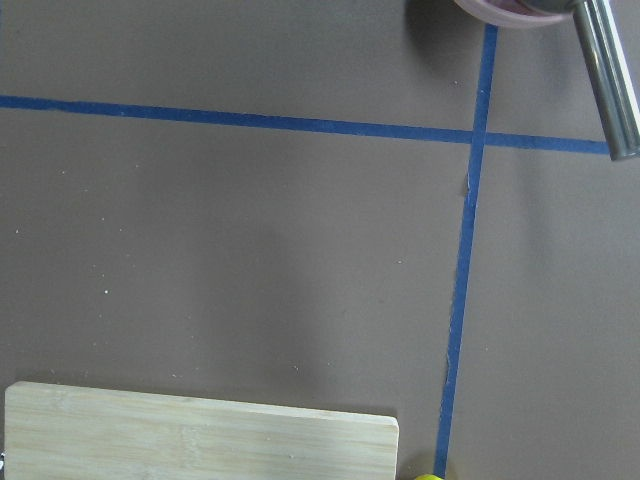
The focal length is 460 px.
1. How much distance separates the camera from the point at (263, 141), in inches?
15 inches
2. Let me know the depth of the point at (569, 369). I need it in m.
0.38 meters
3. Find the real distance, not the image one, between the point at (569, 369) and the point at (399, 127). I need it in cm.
24 centimeters
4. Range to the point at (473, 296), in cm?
38 centimeters
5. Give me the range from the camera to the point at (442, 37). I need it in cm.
36 centimeters
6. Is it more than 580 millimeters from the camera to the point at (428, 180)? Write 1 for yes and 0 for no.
0
